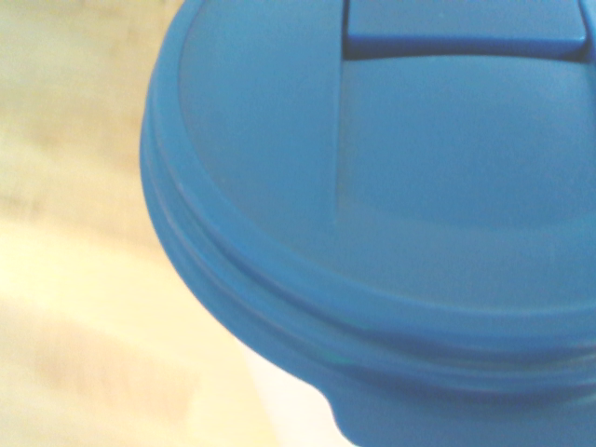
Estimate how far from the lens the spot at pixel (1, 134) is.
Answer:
379 millimetres, roughly.
